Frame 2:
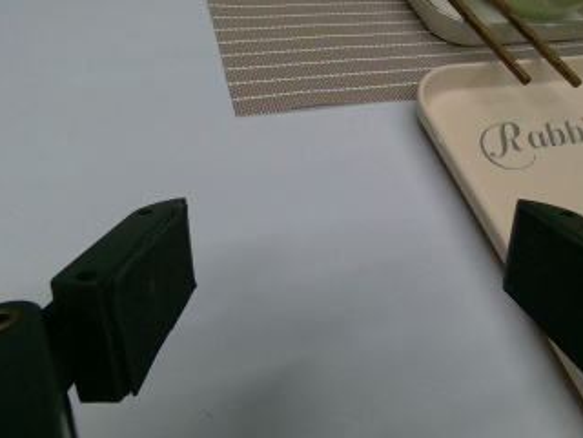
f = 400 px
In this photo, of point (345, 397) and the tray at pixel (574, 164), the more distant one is the tray at pixel (574, 164).
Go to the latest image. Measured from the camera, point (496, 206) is 7 inches away.
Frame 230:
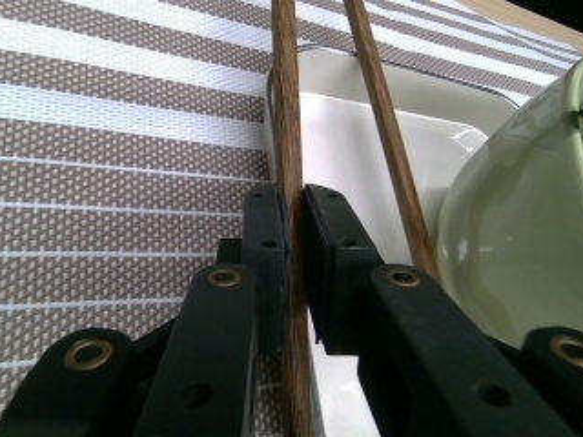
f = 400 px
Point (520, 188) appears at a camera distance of 4 inches.
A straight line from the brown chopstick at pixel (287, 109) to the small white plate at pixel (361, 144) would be 2 inches long.
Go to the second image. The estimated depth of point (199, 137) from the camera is 5 inches.
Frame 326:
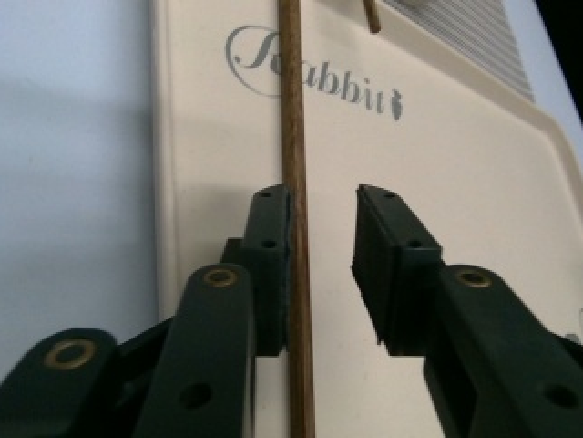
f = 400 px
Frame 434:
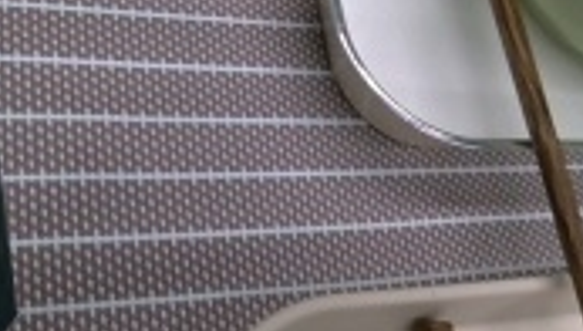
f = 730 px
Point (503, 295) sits 6 inches from the camera.
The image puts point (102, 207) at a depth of 6 inches.
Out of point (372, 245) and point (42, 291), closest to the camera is point (42, 291).
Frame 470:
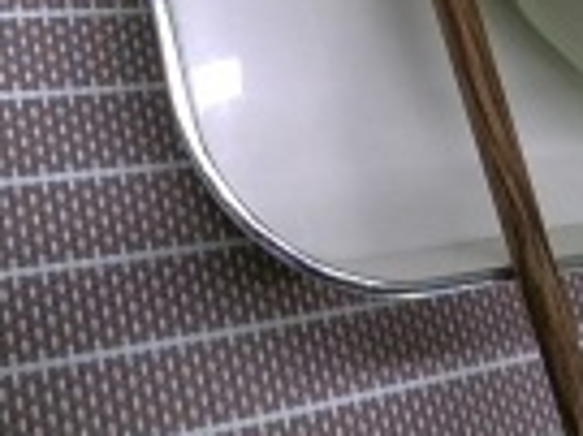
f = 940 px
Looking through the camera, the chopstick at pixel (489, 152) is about 5 inches away.
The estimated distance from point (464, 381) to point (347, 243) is 1 inch.
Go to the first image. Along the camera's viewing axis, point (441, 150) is 7 inches out.
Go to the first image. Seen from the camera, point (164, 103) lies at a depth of 8 inches.
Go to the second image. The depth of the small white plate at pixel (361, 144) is 6 inches.
